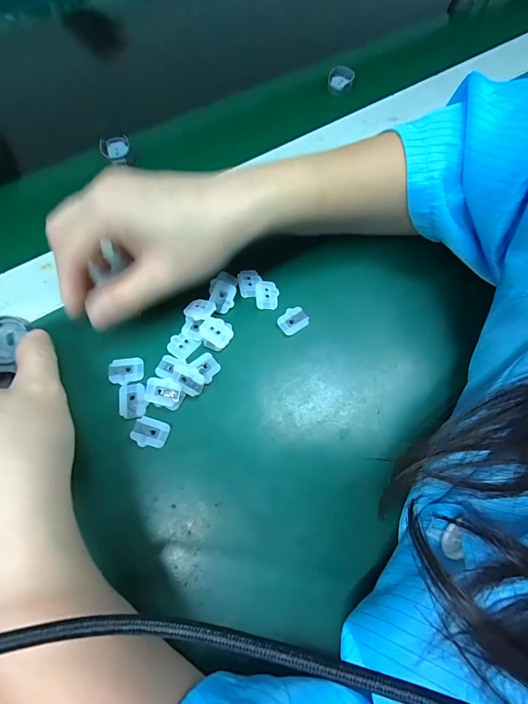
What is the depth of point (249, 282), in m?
0.26
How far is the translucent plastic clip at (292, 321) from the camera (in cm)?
24.7
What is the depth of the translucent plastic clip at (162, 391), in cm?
21.8
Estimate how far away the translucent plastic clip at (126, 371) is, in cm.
22.5
